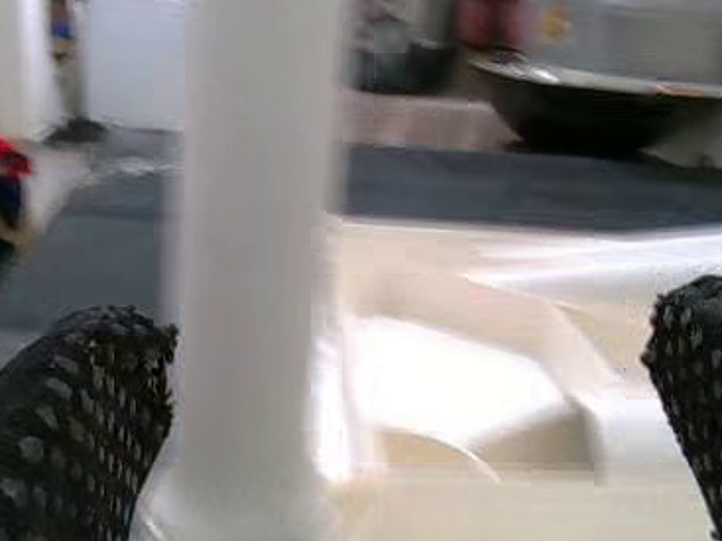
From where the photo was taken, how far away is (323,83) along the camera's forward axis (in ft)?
0.538

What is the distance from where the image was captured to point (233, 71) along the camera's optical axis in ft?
0.520

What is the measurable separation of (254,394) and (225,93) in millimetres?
66

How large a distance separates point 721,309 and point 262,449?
0.394 feet

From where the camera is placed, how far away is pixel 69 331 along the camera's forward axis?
8.6 cm

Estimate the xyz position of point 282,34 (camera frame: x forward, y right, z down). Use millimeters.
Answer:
(157, -15, -46)

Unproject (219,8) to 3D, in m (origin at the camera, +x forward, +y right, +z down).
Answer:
(0.156, -0.027, -0.051)

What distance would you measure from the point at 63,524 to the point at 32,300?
41.5cm

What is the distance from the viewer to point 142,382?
9.1cm

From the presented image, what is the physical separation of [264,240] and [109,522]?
0.314 ft

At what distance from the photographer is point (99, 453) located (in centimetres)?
7.8

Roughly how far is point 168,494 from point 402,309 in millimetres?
261

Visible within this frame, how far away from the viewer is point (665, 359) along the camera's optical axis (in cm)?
9.4

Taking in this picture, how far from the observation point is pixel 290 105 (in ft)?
0.530

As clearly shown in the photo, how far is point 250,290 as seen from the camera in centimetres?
17.1

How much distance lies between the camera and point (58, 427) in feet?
0.235

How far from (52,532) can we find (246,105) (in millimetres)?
108

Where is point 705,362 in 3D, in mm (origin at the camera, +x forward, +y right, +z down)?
(87, 37, 10)
